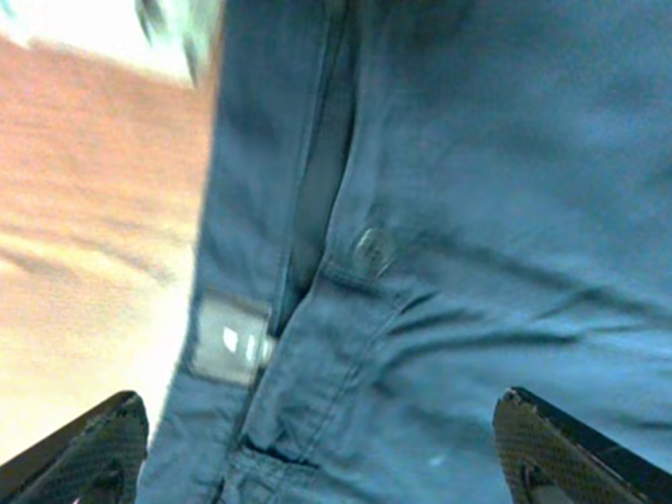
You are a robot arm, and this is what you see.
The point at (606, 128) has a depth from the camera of 20 cm.
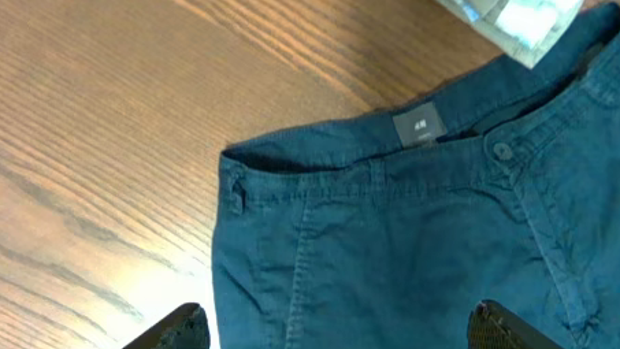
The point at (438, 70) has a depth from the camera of 38 cm.
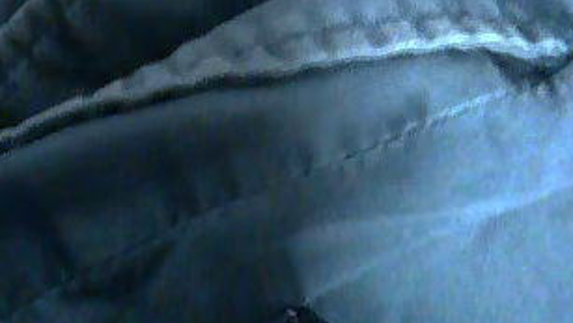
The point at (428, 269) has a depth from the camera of 13 cm.
